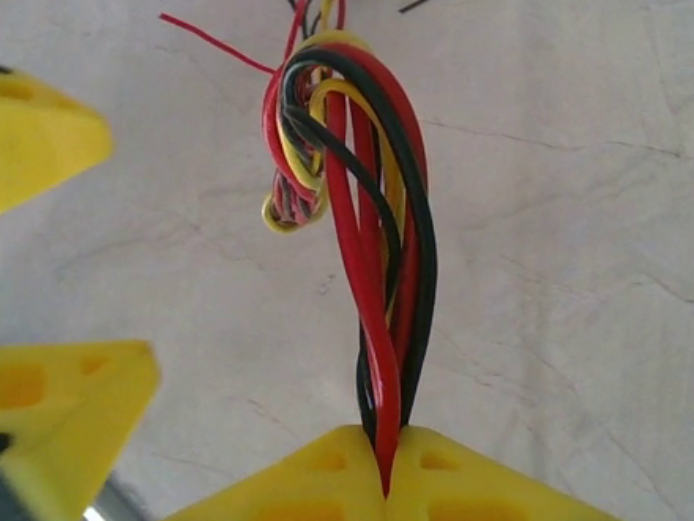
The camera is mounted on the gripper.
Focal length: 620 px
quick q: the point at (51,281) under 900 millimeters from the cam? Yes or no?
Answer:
yes
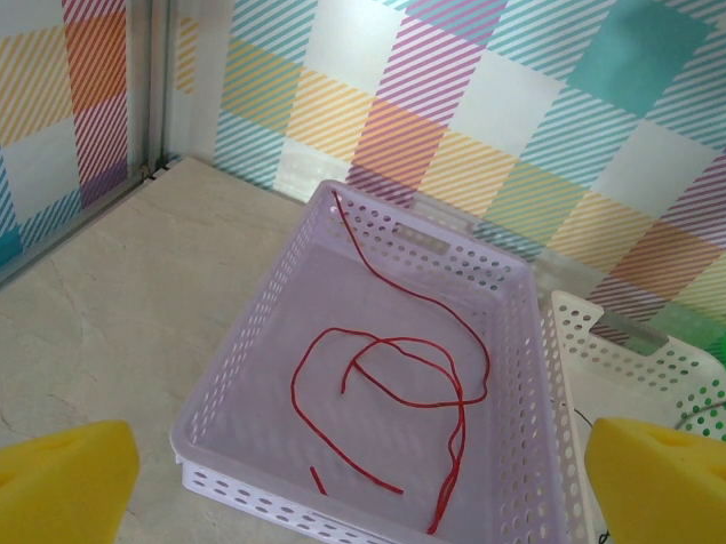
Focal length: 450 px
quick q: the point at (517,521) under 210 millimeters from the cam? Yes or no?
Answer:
no
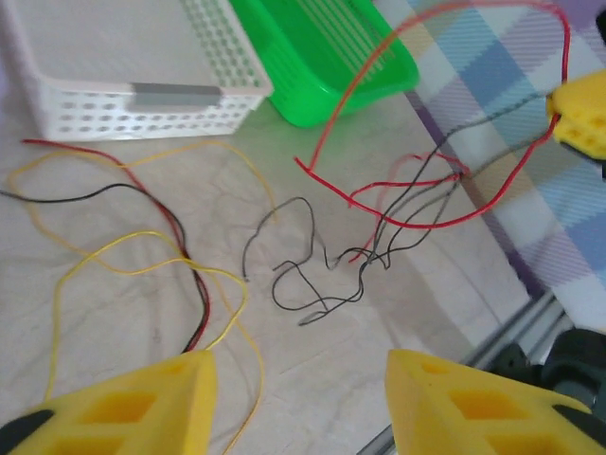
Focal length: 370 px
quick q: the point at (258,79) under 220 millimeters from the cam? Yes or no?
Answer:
no
